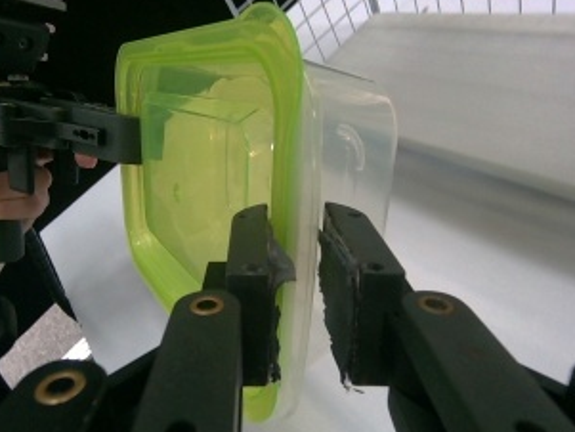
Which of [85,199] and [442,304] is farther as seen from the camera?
[85,199]

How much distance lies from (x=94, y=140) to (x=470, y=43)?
31.1 cm

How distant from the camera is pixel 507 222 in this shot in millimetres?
262

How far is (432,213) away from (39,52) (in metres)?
0.28

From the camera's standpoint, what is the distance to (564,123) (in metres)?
0.27

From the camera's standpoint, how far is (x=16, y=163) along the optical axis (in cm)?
22.2

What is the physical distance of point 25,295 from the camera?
1.28m

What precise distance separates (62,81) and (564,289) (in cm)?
117.4

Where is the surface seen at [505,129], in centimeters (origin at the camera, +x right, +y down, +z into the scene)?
(14.4, -5.8, 28.5)

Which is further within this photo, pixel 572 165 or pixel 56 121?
pixel 572 165

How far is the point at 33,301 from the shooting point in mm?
1303

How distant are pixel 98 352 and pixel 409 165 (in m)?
0.29

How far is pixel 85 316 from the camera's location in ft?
1.21

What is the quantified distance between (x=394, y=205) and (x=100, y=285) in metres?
0.28

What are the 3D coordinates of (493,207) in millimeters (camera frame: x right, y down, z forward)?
(130, -6, 272)

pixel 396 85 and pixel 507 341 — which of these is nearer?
pixel 507 341

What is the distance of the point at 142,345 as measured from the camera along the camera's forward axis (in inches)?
12.62

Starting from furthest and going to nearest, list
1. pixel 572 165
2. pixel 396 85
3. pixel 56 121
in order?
1. pixel 396 85
2. pixel 572 165
3. pixel 56 121

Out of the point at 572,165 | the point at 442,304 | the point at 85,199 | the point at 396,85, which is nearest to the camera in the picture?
the point at 442,304

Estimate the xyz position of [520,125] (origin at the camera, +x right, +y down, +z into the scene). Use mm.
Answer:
(153, -60, 282)

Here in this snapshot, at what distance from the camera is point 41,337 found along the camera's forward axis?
55.34 inches

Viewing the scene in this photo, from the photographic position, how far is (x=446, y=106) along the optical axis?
322mm

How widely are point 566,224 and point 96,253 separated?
403 mm
